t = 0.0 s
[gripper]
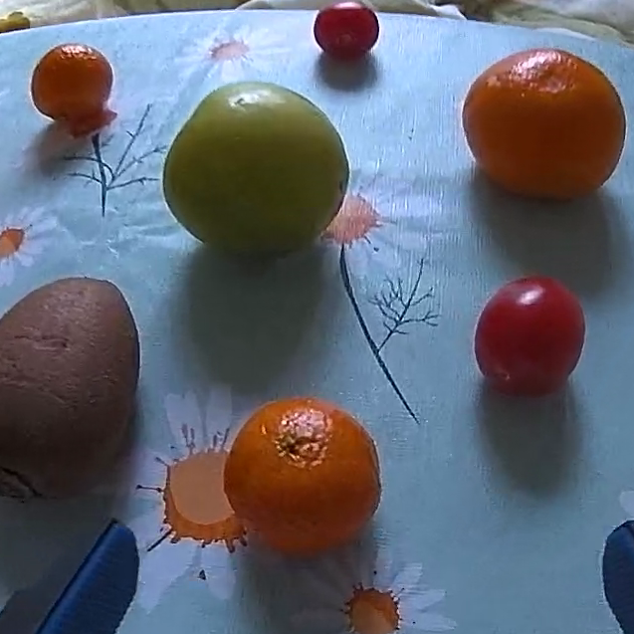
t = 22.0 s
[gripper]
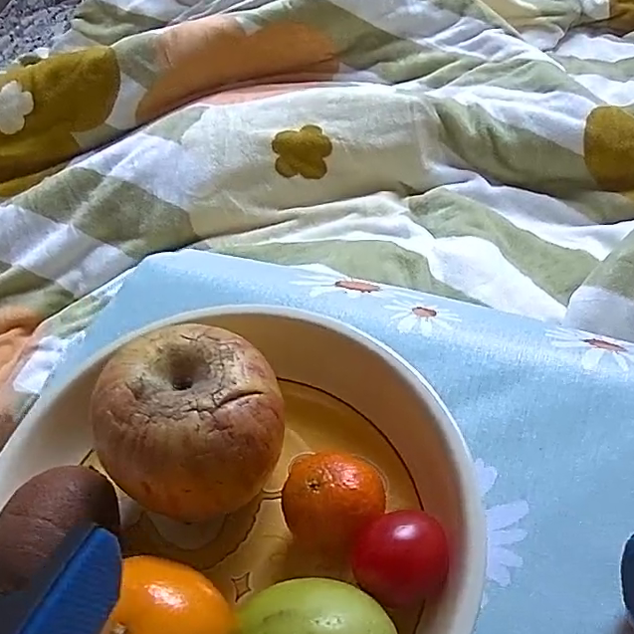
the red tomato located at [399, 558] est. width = 0.033 m
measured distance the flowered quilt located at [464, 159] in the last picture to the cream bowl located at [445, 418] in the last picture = 0.469 m
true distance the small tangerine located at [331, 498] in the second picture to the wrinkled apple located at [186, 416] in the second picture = 0.055 m
